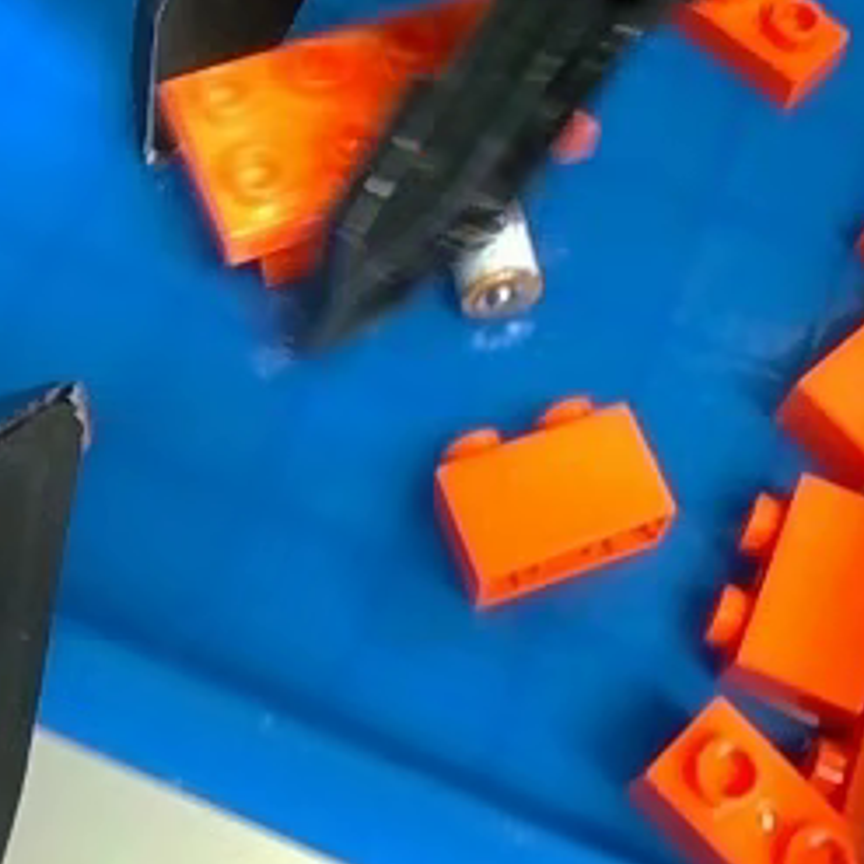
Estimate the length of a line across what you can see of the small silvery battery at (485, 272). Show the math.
Real size ≈ 1.2 cm
Opposite edges: (456, 281), (537, 258)
Size in the image = √((537 - 456)² + (281 - 258)²) = 84 px
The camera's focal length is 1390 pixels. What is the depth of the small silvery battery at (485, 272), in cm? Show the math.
Depth = focal length · real size / size in the image = 1390 · 1.2 / 84 = 19.9 cm
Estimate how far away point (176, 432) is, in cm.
20.2
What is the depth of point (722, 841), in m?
0.168
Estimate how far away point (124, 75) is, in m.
0.228
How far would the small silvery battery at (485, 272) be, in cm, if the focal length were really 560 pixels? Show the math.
Depth = focal length · real size / size in the image = 560 · 1.2 / 84 = 8.0 cm
